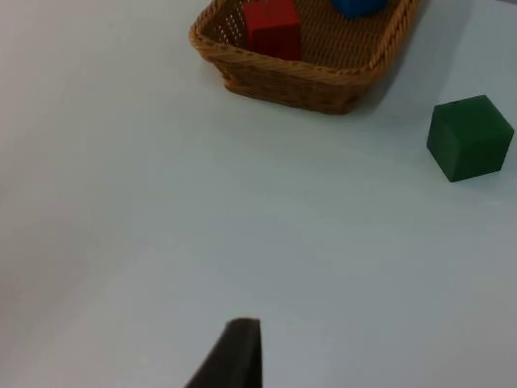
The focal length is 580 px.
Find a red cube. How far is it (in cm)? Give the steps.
Location: (272, 19)
Edge pixels: (247, 29), (300, 29)
Apparent size = 300 - 247 = 53 px
Physical size ≈ 5.2 cm
Distance = focal length × physical size / apparent size = 580 × 5.2 / 53 = 56.9 cm
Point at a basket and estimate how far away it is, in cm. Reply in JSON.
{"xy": [347, 54], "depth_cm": 62.1}
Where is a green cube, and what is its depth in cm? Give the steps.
Location: (471, 134)
Edge pixels: (428, 147), (511, 127)
Apparent size = √((511 - 428)² + (147 - 127)²) = 85 px
Physical size ≈ 7.3 cm
Distance = focal length × physical size / apparent size = 580 × 7.3 / 85 = 49.8 cm
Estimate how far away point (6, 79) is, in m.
0.629
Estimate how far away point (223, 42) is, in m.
0.604
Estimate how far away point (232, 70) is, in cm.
56.5
